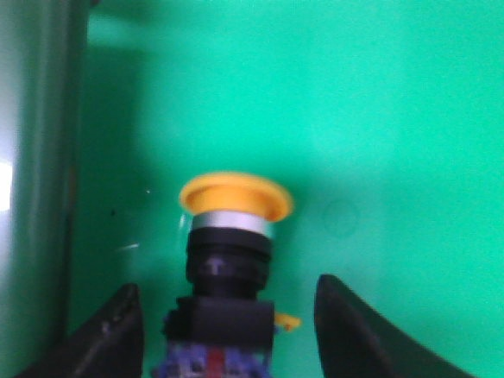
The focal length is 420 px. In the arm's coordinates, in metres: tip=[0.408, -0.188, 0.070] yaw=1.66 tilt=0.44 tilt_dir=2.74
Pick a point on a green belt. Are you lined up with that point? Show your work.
Green belt: at (383, 129)
Spot straight below the gripper: (236, 313)
Error right in the image ≈ 0.080 m
Error up in the image ≈ 0.062 m
Image right, in the arm's axes = (cos(yaw), sin(yaw)) = (cos(1.66), sin(1.66)) = (-0.089, 0.996)
Image up, in the arm's axes = (-sin(yaw), cos(yaw)) = (-0.996, -0.089)
Move = error right × image right + error up × image up = 0.080 × (-0.089, 0.996) + 0.062 × (-0.996, -0.089) = (-0.069, 0.074) m
New position = tip + move = (0.408, -0.188) + (-0.069, 0.074) = (0.339, -0.114) m
Length of the move = √((-0.069)² + 0.074²) = 0.101 m
Lined up (within 0.02 m)? 0.101 ≥ 0.02, so no
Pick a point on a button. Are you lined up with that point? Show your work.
Button: at (236, 197)
Spot straight below the gripper: (236, 313)
Error right in the image ≈ 0.003 m
Error up in the image ≈ 0.032 m
Image right, in the arm's axes = (cos(yaw), sin(yaw)) = (cos(1.66), sin(1.66)) = (-0.089, 0.996)
Image up, in the arm's axes = (-sin(yaw), cos(yaw)) = (-0.996, -0.089)
Move = error right × image right + error up × image up = 0.003 × (-0.089, 0.996) + 0.032 × (-0.996, -0.089) = (-0.032, 0.000) m
New position = tip + move = (0.408, -0.188) + (-0.032, 0.000) = (0.376, -0.188) m
Length of the move = √((-0.032)² + 0.000²) = 0.032 m
Lined up (within 0.02 m)? 0.032 ≥ 0.02, so no
